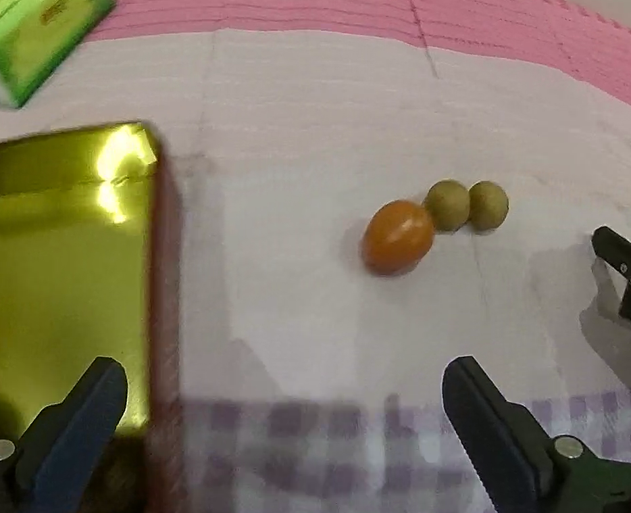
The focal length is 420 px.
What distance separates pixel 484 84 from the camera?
269mm

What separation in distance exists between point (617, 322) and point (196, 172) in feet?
0.867

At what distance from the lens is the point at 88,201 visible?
20.4 centimetres

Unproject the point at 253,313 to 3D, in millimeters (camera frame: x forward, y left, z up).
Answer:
(191, 29, -26)

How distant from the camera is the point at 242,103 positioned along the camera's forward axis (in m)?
0.242

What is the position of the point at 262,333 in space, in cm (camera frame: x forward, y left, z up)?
(18.7, 2.4, -3.5)

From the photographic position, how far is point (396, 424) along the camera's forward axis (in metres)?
0.174

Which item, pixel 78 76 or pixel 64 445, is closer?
pixel 64 445

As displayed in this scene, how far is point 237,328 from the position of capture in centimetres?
18.7

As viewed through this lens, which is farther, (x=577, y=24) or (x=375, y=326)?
(x=577, y=24)

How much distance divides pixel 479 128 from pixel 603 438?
205mm

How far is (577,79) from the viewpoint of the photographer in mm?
285

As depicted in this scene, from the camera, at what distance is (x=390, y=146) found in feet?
0.777

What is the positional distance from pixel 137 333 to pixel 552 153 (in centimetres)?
27.7

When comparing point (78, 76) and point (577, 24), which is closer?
point (78, 76)

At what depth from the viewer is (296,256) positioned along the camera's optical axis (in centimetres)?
20.4

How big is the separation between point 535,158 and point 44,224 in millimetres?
305
